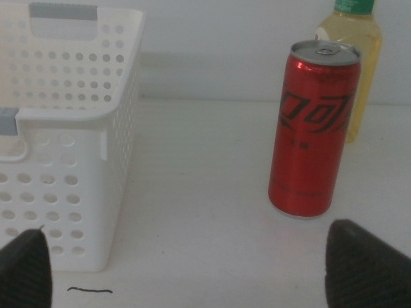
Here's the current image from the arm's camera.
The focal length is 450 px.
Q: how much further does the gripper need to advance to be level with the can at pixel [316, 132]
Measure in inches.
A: 9.0 inches
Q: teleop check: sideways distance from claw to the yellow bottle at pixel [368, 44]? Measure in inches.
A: Right: 7.6 inches
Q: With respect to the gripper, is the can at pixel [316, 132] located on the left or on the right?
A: Right
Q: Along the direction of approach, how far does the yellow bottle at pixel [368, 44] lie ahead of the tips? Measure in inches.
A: 14.2 inches
